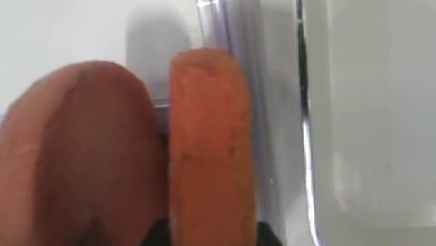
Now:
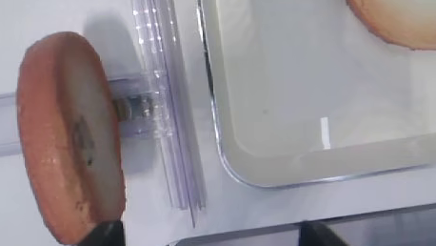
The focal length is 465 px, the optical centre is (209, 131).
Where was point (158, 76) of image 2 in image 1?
hidden
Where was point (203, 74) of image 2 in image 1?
[295, 107]
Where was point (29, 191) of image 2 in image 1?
hidden
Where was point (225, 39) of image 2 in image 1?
[334, 57]
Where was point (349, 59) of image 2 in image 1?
out of view
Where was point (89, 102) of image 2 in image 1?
[112, 178]
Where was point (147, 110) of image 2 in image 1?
hidden
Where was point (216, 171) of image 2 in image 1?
[303, 233]
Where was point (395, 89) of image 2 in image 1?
out of view
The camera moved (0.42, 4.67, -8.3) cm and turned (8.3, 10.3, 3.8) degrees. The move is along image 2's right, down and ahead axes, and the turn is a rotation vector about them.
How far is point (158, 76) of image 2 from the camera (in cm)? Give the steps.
Same point in image 1: hidden, so can't triangulate
Depth by eye ≈ 25.9 cm
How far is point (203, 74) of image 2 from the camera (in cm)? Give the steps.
Same point in image 1: (295, 107)
Lens distortion: small
Corrected for the turn = (295, 107) rotated by (-8.3, -10.3, -3.8) degrees = (211, 172)
Shift in y = 172 − 74 = 98 px
Pixels from centre = 172 − 131 = 41 px
Depth = (focal length × move down − pixels from centre × move ahead) / shift = (465 × 4.67 − 41 × (-8.3)) / 98 = (2171.55 − (-340.3)) / 98 = 2511.85 / 98 = 25.6 cm
